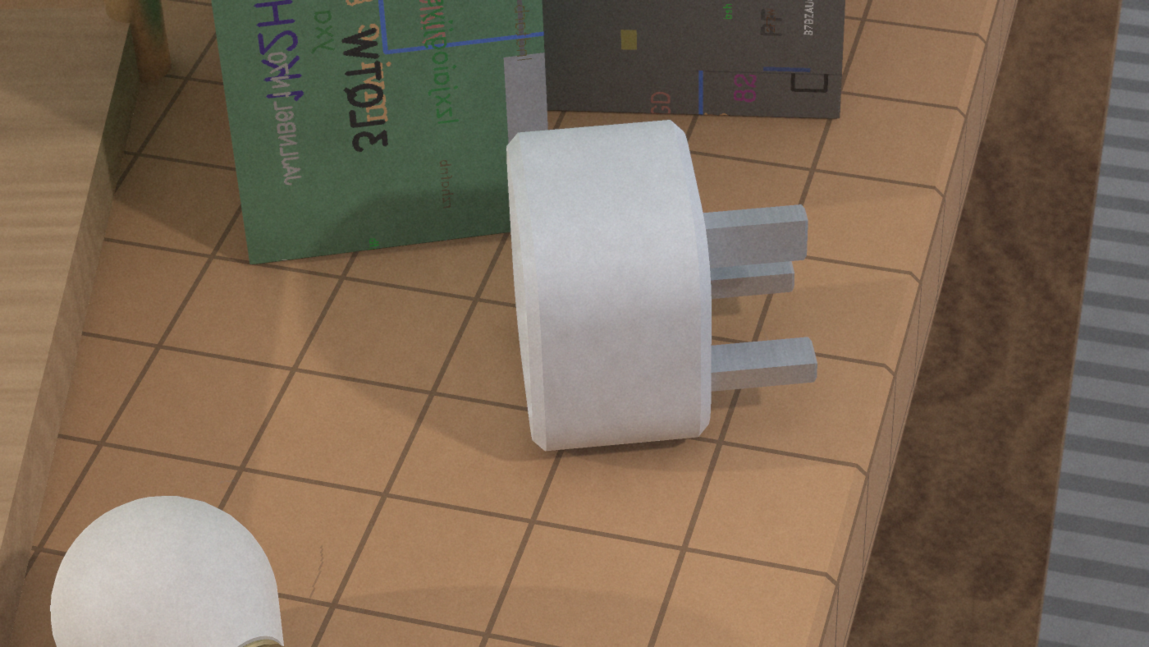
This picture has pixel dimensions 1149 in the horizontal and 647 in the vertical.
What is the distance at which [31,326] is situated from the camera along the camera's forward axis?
0.421m

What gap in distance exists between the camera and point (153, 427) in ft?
1.389

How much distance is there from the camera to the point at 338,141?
1.437 ft

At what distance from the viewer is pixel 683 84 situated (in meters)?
0.477

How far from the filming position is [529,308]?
1.275 ft

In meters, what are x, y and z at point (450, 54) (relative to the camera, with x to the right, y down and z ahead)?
(-0.020, -0.044, 0.430)

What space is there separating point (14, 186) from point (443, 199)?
0.242 feet

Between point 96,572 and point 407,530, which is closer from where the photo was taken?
point 96,572

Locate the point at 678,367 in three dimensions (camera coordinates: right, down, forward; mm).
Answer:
(16, 7, 397)

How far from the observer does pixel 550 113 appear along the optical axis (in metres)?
0.484

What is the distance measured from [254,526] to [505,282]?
0.225 ft

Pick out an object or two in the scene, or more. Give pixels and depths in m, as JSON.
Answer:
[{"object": "plug", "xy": [636, 286], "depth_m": 0.388}]

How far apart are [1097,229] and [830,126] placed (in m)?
1.315

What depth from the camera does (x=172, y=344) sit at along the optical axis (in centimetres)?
43.8

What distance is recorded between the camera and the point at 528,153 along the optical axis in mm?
402

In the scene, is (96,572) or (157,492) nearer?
(96,572)

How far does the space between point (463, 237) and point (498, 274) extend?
0.45 inches

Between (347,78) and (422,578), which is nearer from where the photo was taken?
(422,578)
